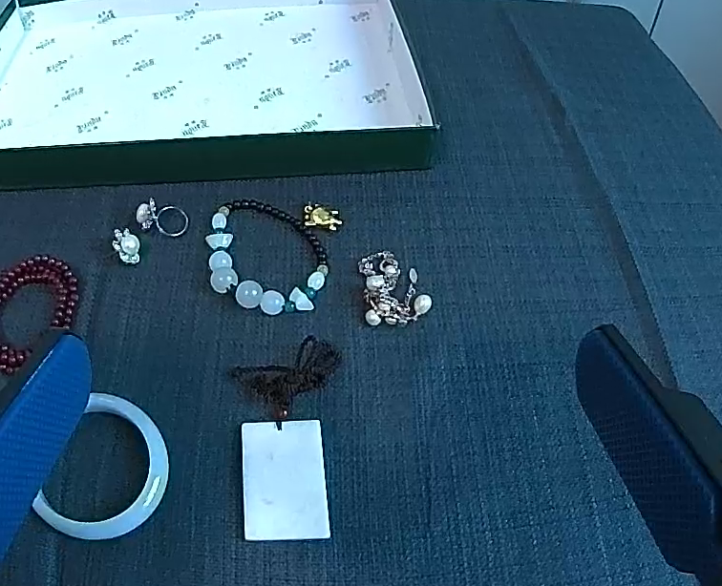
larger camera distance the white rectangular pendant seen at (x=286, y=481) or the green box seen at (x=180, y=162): green box
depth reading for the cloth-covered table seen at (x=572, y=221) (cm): 33.8
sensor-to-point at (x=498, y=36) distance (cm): 44.8
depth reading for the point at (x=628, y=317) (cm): 30.0
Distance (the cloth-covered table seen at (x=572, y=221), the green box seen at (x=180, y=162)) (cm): 23.6
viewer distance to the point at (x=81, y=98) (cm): 37.5
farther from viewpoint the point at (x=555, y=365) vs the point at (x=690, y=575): point at (x=555, y=365)
